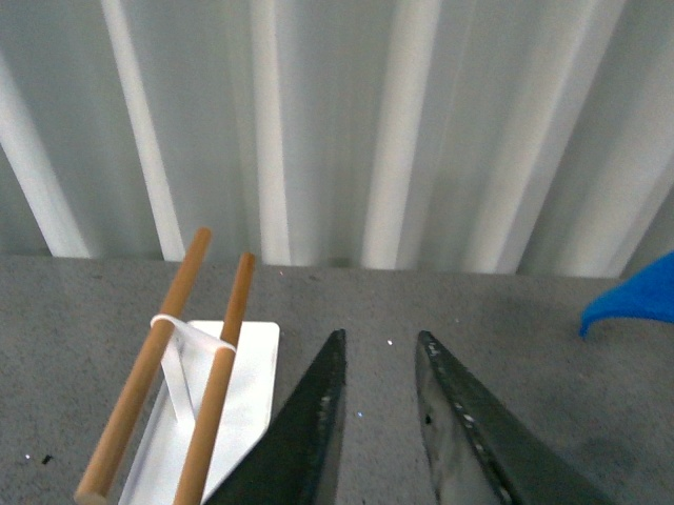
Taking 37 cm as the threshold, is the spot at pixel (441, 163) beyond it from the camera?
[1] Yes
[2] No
1
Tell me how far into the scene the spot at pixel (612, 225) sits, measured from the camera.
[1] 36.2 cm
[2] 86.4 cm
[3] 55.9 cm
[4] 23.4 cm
3
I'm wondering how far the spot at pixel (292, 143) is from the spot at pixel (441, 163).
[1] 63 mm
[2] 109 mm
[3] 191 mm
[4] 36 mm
3
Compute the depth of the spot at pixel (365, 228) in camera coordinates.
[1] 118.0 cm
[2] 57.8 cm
2
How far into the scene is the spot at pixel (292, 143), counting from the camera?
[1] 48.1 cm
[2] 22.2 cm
1
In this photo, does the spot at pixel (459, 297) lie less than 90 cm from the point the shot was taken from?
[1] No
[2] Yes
2
